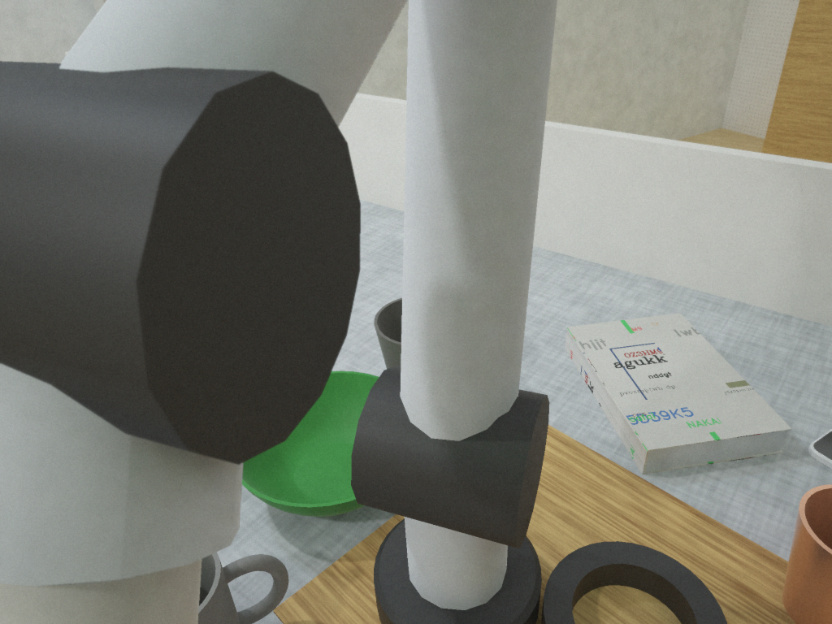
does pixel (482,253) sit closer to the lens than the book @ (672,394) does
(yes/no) Yes
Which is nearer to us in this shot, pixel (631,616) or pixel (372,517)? Pixel (631,616), by the look of it.
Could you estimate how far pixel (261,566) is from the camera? The depth is 39.4 cm.
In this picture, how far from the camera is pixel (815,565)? Around 37.9 cm.
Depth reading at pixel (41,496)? The depth is 12.1 cm.
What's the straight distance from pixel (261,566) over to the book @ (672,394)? ~38.5 cm
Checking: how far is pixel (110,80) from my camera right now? Somewhere near 12.7 cm.
